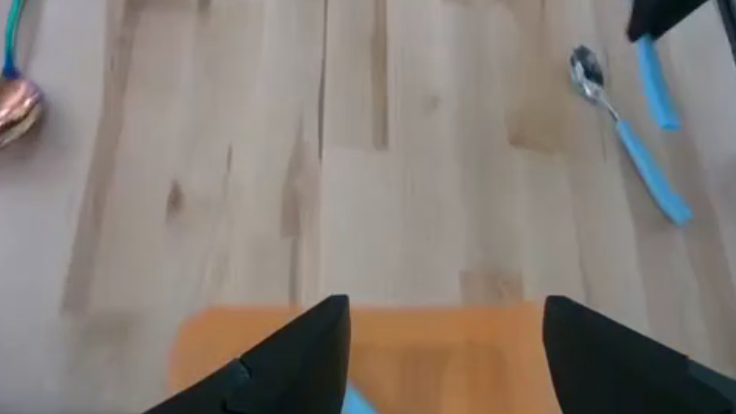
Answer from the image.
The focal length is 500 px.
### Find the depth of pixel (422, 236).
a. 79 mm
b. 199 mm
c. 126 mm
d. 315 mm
d

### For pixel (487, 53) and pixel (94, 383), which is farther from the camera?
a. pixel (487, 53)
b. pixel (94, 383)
a

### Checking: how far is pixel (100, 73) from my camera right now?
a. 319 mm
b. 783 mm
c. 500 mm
a

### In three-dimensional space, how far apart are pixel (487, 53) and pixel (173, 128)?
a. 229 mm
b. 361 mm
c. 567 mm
a

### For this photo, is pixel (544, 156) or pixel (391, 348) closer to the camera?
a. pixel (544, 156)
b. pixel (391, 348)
b

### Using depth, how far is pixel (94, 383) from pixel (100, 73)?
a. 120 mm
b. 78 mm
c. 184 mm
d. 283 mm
c

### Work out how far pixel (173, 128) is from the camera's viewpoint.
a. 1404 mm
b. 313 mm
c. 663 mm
b

